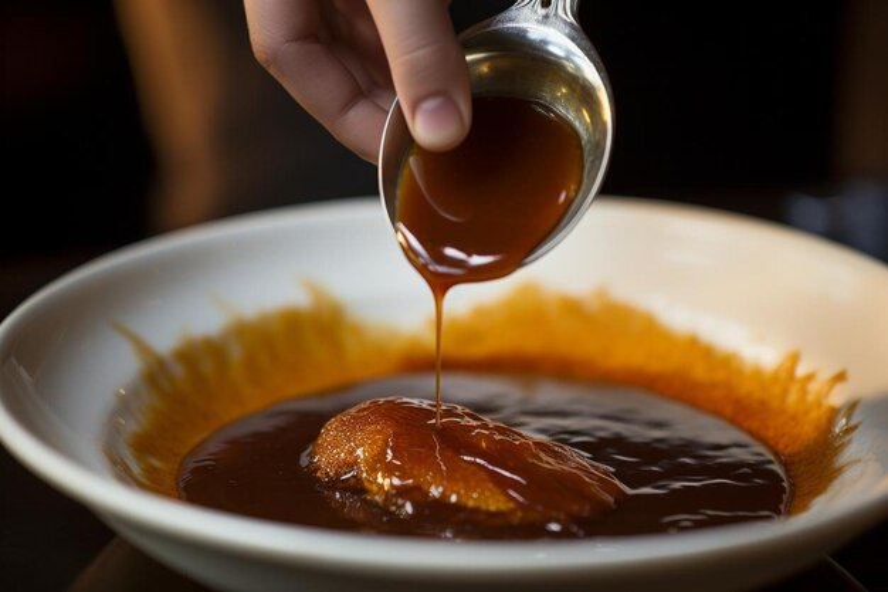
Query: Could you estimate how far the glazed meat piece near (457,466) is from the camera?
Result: The range from the camera to the glazed meat piece near (457,466) is 396 mm.
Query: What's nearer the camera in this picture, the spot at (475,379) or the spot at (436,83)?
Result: Depth-wise, of the spot at (475,379) and the spot at (436,83), the nearer is the spot at (436,83).
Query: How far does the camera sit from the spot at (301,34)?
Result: The scene depth at the spot at (301,34) is 466 mm.
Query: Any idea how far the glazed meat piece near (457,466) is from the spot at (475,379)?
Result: From the glazed meat piece near (457,466) to the spot at (475,379) it is 92 mm.
